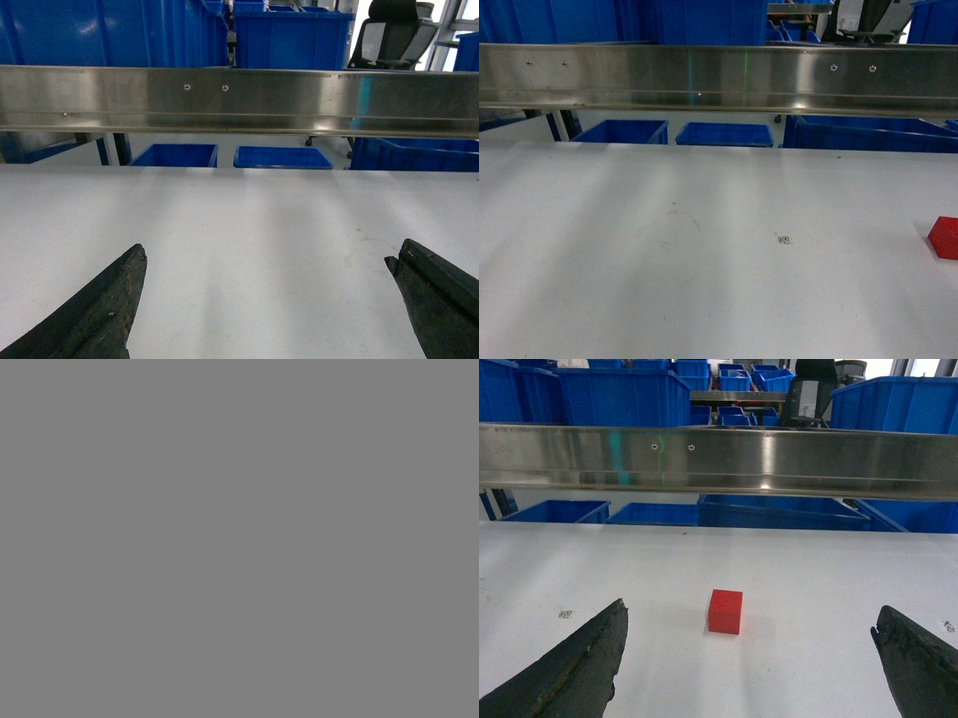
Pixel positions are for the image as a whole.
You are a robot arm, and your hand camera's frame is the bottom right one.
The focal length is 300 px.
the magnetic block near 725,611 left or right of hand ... Left.
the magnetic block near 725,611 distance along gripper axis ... 169 mm.
